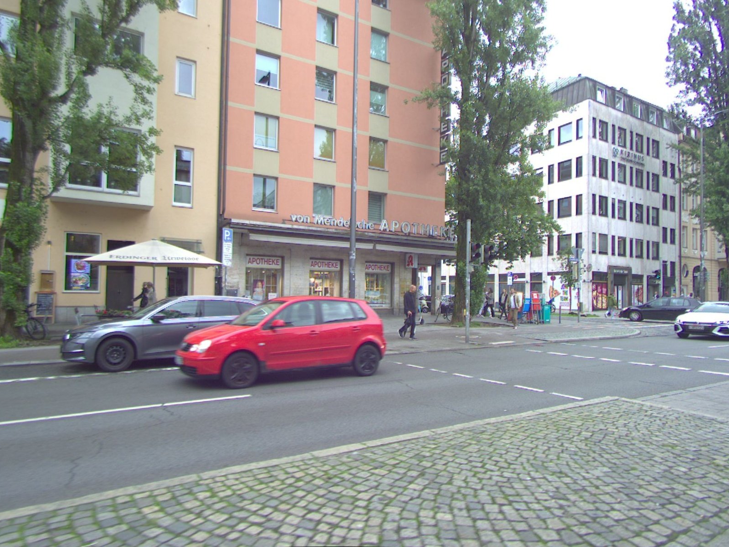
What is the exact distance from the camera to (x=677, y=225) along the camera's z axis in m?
50.4

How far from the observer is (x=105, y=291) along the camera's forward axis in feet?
65.1

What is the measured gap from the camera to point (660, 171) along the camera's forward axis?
48.6 m

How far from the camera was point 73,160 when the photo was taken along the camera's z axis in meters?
12.4

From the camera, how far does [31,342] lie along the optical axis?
10.9 m

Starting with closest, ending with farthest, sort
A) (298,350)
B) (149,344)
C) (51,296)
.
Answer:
1. (298,350)
2. (149,344)
3. (51,296)

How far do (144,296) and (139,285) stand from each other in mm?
1281

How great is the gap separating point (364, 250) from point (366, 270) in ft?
6.25

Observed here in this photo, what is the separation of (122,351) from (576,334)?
14914 millimetres

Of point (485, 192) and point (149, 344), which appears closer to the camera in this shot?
point (149, 344)

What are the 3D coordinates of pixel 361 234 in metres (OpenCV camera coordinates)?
(-0.15, -1.82, 22.27)

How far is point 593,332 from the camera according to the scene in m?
17.5

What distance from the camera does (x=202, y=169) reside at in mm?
19805

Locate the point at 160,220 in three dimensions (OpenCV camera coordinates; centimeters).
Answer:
(-877, -217, 1879)

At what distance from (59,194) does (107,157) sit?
4.40 meters

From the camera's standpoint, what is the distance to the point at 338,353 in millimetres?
8052

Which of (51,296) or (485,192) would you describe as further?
(485,192)

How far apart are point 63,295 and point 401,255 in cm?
1640

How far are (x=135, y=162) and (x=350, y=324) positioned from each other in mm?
10137

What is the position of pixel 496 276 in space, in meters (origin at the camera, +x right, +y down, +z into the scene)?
(14.27, 0.28, 49.64)

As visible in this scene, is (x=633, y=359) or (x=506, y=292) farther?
(x=506, y=292)

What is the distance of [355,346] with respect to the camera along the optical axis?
8.25 metres

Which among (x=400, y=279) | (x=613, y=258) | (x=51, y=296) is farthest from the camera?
(x=613, y=258)
